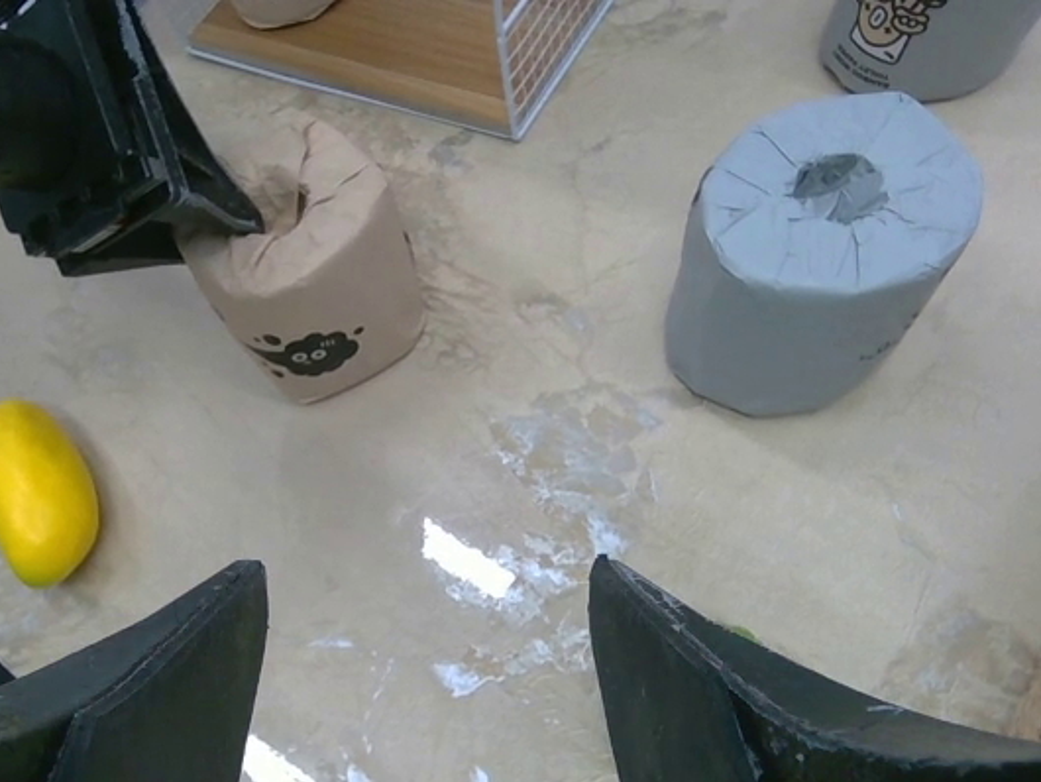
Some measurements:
For the grey roll @ (x=833, y=217) versus the yellow fruit @ (x=30, y=490), the bigger one in real life is the grey roll.
Left/right direction to push the grey roll @ (x=833, y=217) to the yellow fruit @ (x=30, y=490): left.
The tan roll @ (x=319, y=293), when compared with the yellow fruit @ (x=30, y=490) in the photo, sits on the right.
Toward the yellow fruit @ (x=30, y=490), the grey roll @ (x=833, y=217) must move in the image in this vertical direction: down.
Toward the tan roll @ (x=319, y=293), the yellow fruit @ (x=30, y=490) must move in the image in this vertical direction: up.
